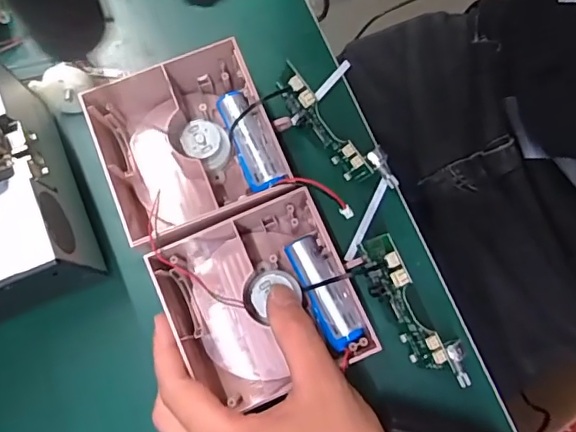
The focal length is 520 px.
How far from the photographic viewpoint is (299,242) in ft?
1.02

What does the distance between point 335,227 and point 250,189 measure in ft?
0.21

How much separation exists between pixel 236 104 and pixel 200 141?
3.6 cm

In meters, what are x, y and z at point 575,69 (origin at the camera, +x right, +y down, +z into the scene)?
(0.168, -0.085, 0.305)

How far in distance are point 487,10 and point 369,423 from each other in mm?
405

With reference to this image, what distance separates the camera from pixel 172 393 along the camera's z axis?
0.26m

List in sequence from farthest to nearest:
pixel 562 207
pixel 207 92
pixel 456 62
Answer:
pixel 456 62 → pixel 562 207 → pixel 207 92

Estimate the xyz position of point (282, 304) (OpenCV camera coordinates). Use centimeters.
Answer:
(-0.3, 4.7, 28.1)

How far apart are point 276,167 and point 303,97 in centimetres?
4.5

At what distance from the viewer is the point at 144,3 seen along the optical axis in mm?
355

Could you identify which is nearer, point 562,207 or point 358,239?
point 358,239

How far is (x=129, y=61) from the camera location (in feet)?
1.22

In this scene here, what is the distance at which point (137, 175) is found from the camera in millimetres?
336

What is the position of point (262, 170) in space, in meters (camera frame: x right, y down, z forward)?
(-0.015, -0.028, 0.320)

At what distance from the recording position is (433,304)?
33.6 centimetres

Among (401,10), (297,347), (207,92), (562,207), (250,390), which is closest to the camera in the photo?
(297,347)

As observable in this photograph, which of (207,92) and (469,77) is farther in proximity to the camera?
(469,77)

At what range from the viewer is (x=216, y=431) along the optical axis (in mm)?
249

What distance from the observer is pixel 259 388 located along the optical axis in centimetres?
31.9

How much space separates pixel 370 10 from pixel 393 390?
3.374ft

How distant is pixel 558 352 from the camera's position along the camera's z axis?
47.6 cm

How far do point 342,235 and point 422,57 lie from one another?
9.67 inches

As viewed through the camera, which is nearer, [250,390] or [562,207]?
[250,390]
